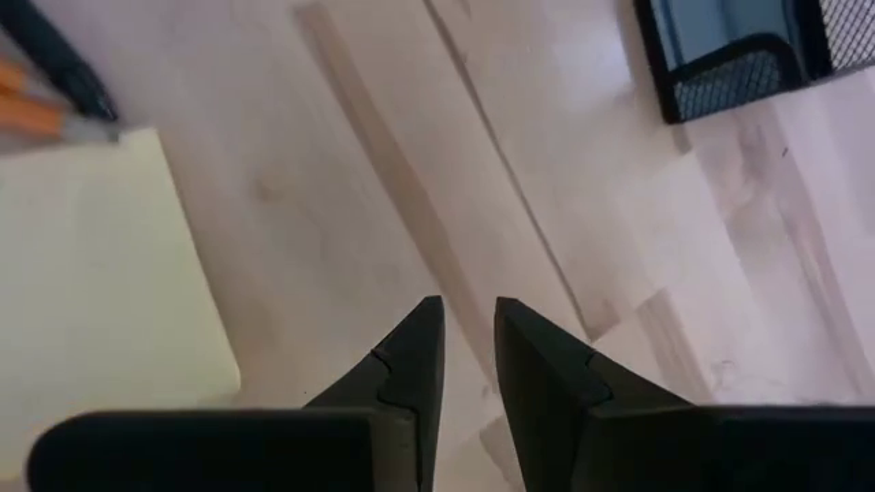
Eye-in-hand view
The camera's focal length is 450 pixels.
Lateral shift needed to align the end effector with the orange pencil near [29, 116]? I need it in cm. left: 11.8 centimeters
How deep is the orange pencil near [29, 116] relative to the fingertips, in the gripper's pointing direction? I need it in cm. about 2.5 centimeters
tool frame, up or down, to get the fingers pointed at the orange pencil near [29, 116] up
